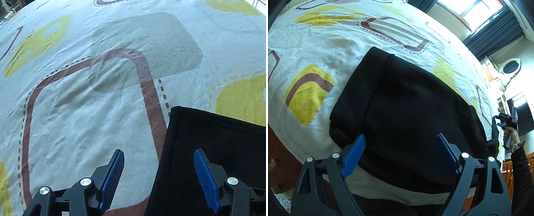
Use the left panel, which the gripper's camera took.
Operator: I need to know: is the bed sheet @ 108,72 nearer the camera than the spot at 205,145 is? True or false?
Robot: False
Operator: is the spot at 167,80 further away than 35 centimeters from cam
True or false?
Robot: False
